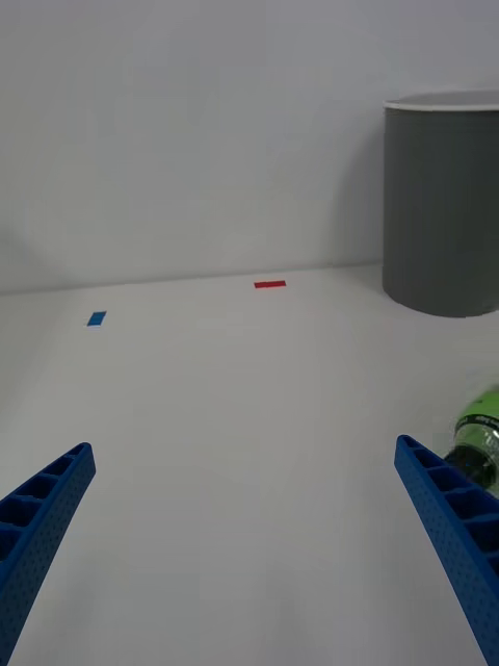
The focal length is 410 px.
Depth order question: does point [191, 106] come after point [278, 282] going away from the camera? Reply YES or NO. NO.
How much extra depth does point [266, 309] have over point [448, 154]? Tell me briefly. Approximately 152mm.
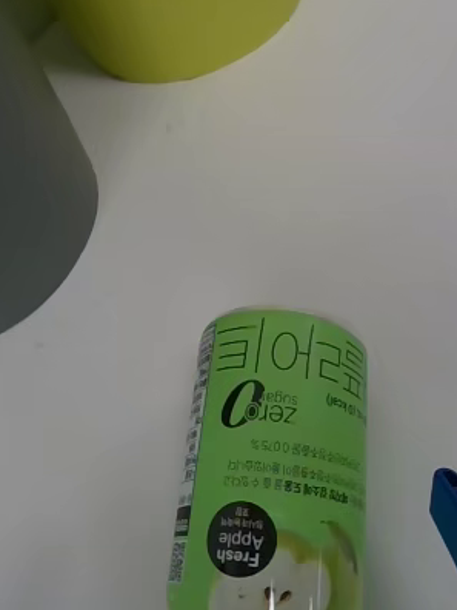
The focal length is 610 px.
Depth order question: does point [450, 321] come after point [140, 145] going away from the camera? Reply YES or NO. NO.
